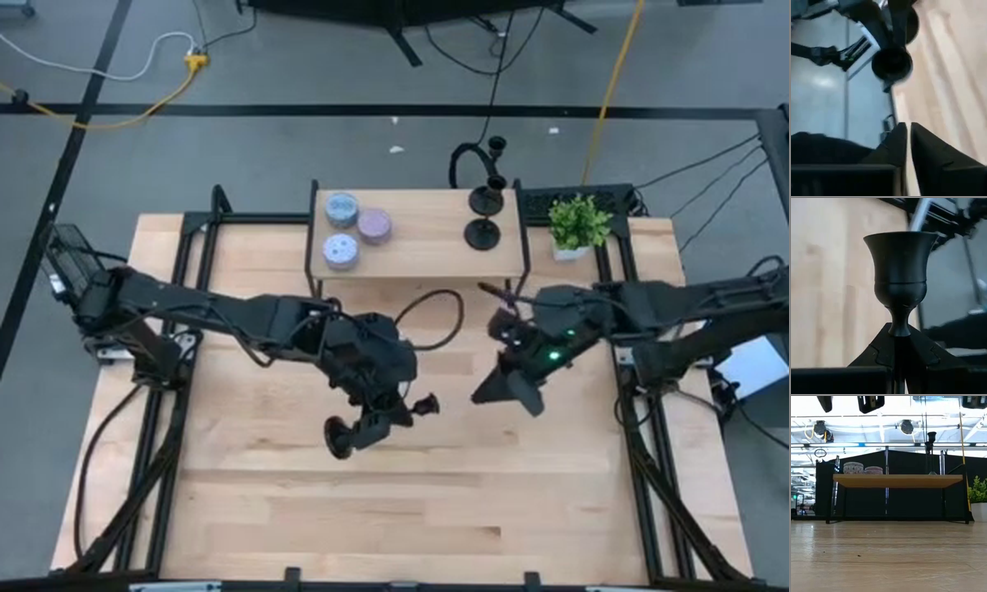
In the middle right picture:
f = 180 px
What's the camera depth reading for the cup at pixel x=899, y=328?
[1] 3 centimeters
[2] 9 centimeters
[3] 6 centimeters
[2]

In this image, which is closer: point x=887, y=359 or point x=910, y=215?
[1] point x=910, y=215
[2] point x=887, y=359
[2]

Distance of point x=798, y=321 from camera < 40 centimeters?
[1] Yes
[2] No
[1]

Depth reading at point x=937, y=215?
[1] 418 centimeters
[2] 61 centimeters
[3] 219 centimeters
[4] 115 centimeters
[2]

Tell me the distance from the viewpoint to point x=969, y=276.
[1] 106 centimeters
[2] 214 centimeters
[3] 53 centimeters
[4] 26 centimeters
[2]

